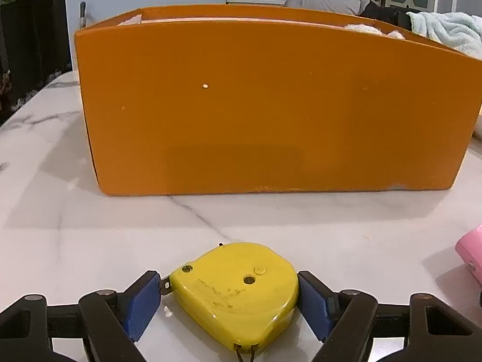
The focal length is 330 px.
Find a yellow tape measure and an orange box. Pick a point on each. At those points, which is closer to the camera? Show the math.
Yellow tape measure: at (237, 292), depth ≈ 12.3 cm
Orange box: at (275, 106), depth ≈ 17.4 cm
Depths: 12.3 < 17.4
Closer: yellow tape measure
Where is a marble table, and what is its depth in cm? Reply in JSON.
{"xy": [9, 221], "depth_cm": 18.4}
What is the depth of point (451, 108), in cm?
17.7
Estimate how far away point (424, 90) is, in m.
0.17
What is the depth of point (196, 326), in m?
0.13
